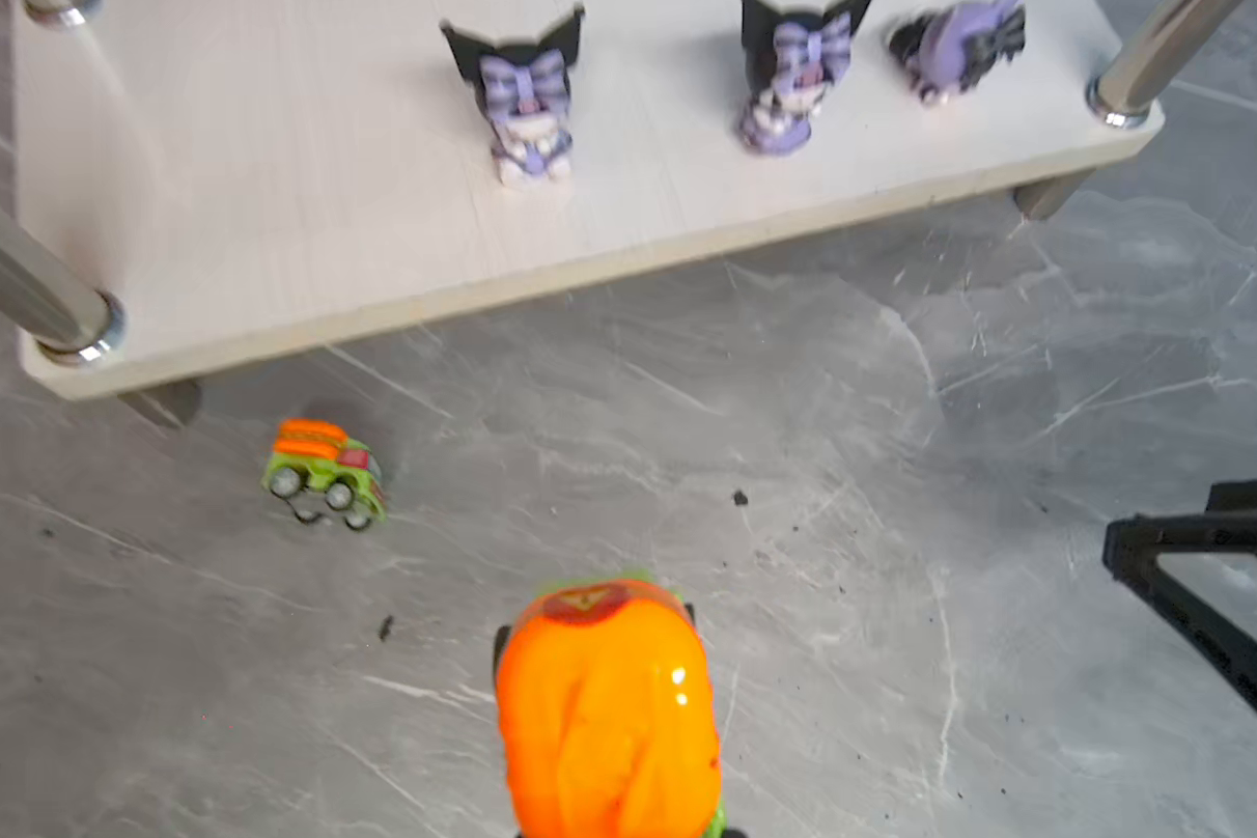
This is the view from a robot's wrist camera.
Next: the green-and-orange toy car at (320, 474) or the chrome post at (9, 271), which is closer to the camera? The chrome post sits closer.
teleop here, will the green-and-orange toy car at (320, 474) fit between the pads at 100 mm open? yes
